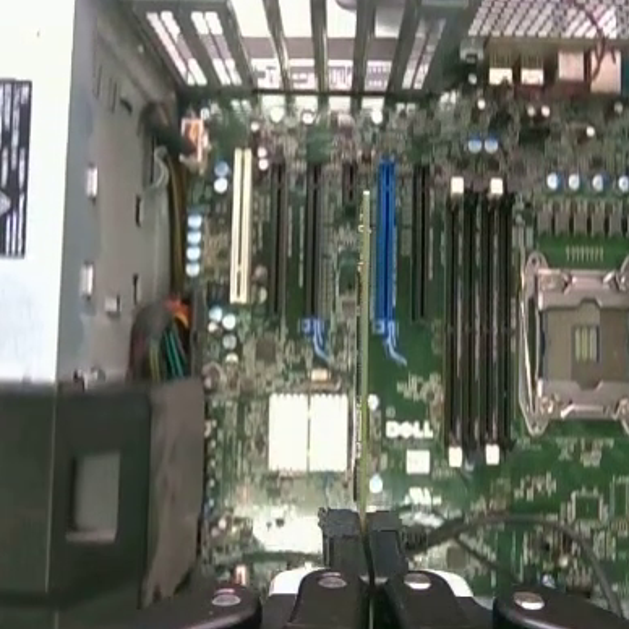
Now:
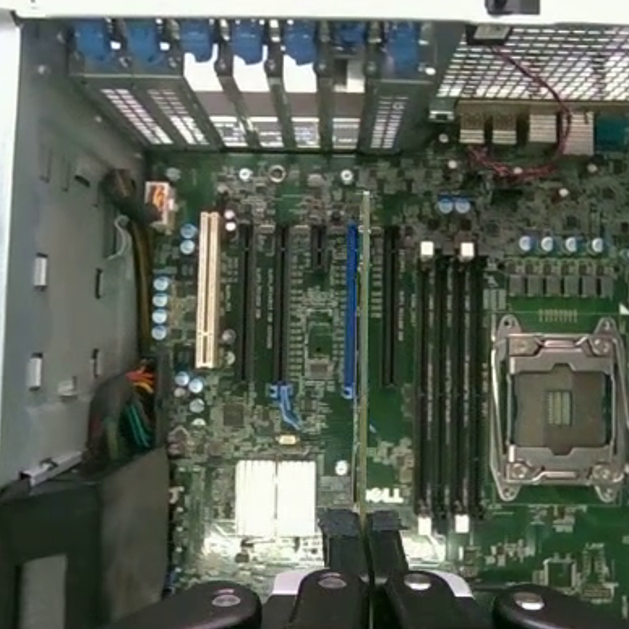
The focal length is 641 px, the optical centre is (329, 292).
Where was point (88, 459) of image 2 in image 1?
[131, 377]
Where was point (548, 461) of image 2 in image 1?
[576, 395]
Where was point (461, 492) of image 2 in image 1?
[490, 425]
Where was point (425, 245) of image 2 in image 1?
[455, 182]
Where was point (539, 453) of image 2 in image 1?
[566, 387]
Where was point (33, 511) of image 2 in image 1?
[88, 410]
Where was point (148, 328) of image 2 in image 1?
[182, 264]
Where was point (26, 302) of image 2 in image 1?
[81, 208]
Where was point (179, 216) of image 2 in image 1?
[212, 156]
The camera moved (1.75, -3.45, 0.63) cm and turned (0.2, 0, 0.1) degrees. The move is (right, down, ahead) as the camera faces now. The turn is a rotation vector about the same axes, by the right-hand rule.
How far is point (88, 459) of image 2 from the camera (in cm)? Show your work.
Same point in image 1: (131, 377)
Lens distortion: small
Without the rotation = (131, 377) rotated by (-0.2, 0, -0.1) degrees = (131, 380)
Shift in y = 380 - 459 = -79 px
Pixels from centre = 380 - 292 = 88 px
Depth = (focal length * move down - pixels from centre * move ahead) / shift = (641 * (-3.45) - 88 * 0.63) / (-79) = (-2211.45 - 55.44) / (-79) = -2266.89 / (-79) = 28.7 cm
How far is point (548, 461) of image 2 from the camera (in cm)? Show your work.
Same point in image 1: (576, 395)
Lens distortion: small
Without the rotation = (576, 395) rotated by (-0.2, 0, -0.1) degrees = (576, 397)
Shift in y = 397 - 461 = -64 px
Pixels from centre = 397 - 292 = 105 px
Depth = (focal length * move down - pixels from centre * move ahead) / shift = (641 * (-3.45) - 105 * 0.63) / (-64) = (-2211.45 - 66.15) / (-64) = -2277.6 / (-64) = 35.6 cm
